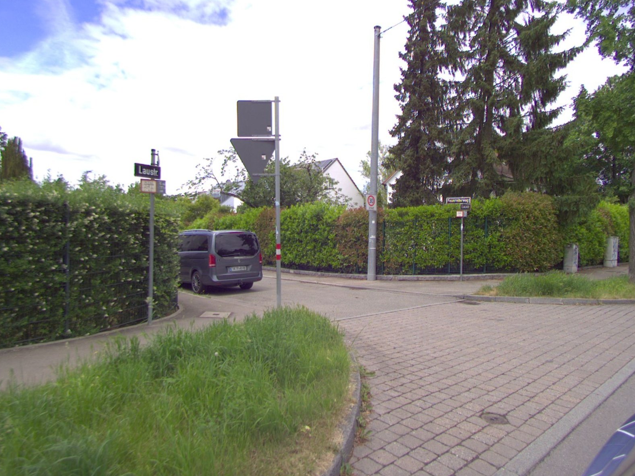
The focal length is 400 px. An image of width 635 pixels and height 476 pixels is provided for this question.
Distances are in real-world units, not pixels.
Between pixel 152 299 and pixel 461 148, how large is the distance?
14.6 meters

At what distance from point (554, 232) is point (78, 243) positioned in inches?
594

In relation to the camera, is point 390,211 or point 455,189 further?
point 455,189

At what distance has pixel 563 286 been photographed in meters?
10.5

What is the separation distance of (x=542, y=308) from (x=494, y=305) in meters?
0.98

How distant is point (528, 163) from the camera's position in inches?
593

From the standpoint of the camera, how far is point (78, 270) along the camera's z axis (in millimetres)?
5150

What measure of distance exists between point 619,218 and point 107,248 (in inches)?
903

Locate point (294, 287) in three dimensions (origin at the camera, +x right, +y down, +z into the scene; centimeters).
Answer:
(-76, 157, 1316)

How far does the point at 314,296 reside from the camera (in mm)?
11006

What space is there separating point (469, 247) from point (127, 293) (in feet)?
36.6

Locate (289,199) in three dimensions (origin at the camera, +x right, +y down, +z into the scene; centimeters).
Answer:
(-169, -227, 2436)

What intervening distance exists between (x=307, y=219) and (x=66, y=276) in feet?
42.9

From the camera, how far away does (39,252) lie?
481cm

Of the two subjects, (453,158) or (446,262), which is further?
(453,158)

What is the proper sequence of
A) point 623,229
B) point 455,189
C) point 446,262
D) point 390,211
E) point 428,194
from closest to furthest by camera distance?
point 446,262, point 390,211, point 428,194, point 455,189, point 623,229

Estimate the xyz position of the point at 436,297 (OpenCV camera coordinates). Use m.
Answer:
(3.22, 1.54, 10.83)

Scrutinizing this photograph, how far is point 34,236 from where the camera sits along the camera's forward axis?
15.9 ft

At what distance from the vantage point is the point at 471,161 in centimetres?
1554

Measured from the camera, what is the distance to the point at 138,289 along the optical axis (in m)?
6.19

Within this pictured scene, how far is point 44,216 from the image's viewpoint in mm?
4816

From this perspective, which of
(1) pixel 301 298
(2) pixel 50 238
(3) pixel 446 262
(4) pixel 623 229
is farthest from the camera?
(4) pixel 623 229

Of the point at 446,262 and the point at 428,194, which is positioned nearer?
the point at 446,262
